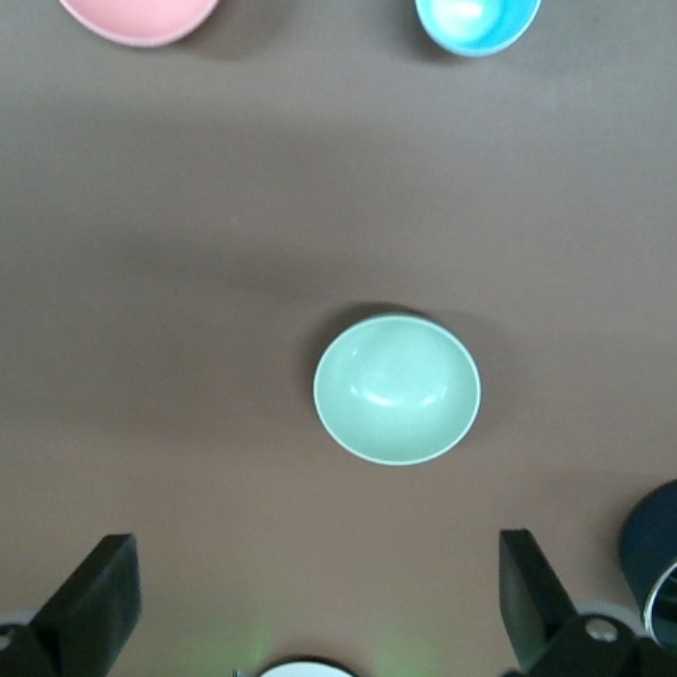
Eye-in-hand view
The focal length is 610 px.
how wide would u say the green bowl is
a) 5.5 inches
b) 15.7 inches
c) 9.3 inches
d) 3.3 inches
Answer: a
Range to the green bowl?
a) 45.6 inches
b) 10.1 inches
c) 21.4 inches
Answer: c
